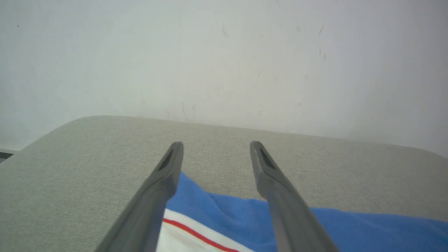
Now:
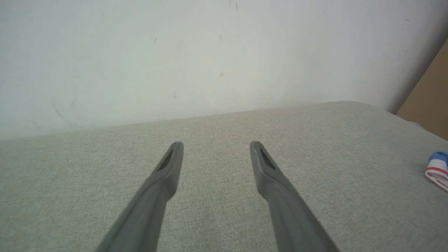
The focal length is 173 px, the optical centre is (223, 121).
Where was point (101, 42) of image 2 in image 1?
[224, 70]
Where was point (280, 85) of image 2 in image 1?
[351, 121]
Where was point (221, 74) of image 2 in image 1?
[299, 103]
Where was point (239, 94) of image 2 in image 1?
[310, 122]
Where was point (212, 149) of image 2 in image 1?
[291, 153]
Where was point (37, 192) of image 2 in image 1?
[194, 149]
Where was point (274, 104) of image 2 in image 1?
[342, 137]
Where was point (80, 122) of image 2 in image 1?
[193, 118]
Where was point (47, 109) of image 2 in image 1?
[178, 106]
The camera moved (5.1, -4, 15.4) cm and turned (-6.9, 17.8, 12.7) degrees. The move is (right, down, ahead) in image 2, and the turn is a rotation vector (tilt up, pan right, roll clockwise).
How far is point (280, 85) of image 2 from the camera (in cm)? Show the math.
Match in image 1: (351, 121)
Lens distortion: small
With the camera's turn undone = (351, 121) rotated by (6.9, -17.8, -12.7) degrees = (278, 83)
Disparity in x = 278 - 280 = -2 px, too small to triangulate
Depth ≈ 55.8 cm
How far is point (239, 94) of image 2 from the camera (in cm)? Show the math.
Match in image 1: (310, 122)
Lens distortion: small
With the camera's turn undone = (310, 122) rotated by (6.9, -17.8, -12.7) degrees = (247, 90)
Disparity in x = 247 - 239 = 8 px, too small to triangulate
Depth ≈ 52.9 cm
